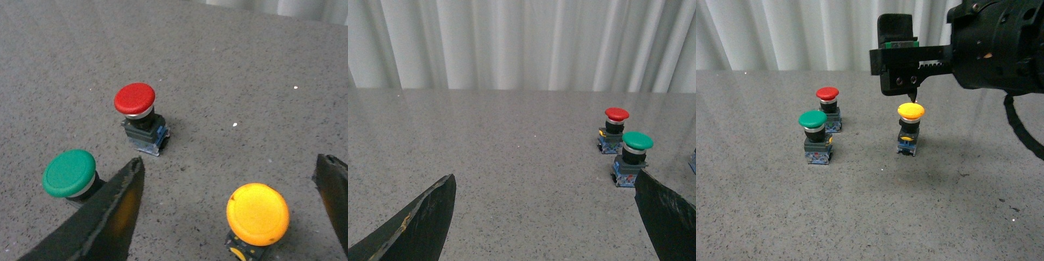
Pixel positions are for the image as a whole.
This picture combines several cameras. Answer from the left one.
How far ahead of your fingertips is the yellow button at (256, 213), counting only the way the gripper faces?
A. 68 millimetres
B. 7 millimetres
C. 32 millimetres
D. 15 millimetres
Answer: C
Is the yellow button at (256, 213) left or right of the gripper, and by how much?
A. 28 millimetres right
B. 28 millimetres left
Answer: A
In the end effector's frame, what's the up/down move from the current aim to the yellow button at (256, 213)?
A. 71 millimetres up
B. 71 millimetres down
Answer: B
